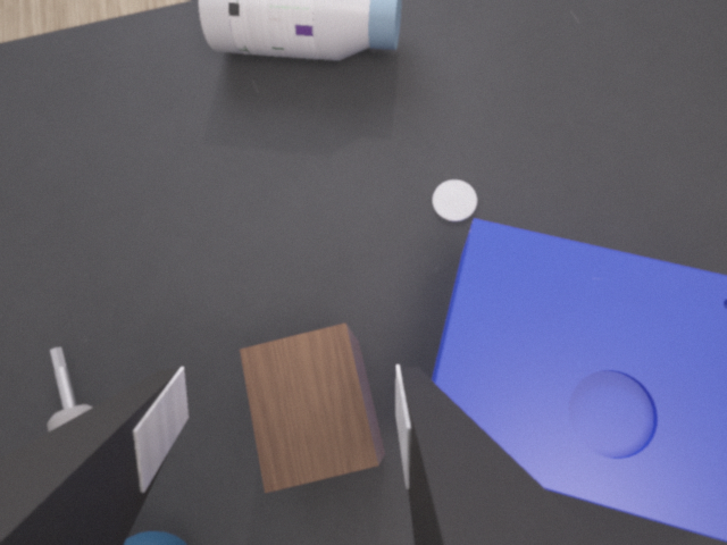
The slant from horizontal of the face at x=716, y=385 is 0 deg.
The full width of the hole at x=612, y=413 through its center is 0.031 m.
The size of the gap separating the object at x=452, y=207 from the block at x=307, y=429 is 0.074 m.
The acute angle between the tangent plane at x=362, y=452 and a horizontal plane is 0 deg.
